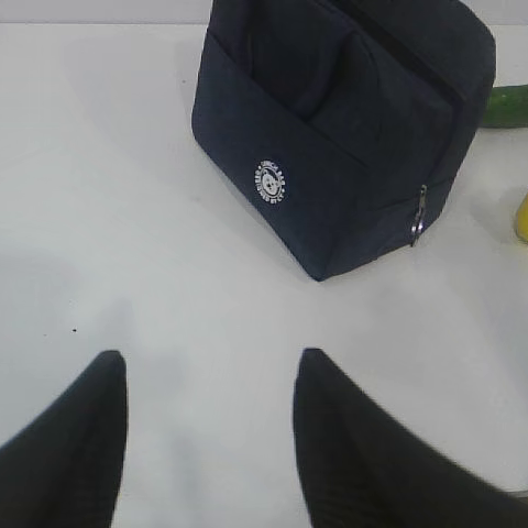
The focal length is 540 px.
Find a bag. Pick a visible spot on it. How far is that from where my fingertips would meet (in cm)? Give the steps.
Where the fingertips would meet: at (213, 405), depth ~ 12.0 cm
Bag: at (344, 122), depth ~ 35.6 cm
Ahead = object depth - fingertip depth = 35.6 - 12.0 = 23.6 cm
Right of the fingertips ~ 9.1 cm
Down from the fingertips ~ -11.6 cm
Distance = sqrt(ahead**2 + right**2 + down**2) = sqrt(23.6**2 + 9.1**2 + (-11.6)**2) = 27.8 cm
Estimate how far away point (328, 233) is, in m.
0.401
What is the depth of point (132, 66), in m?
0.609
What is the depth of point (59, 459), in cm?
7.7
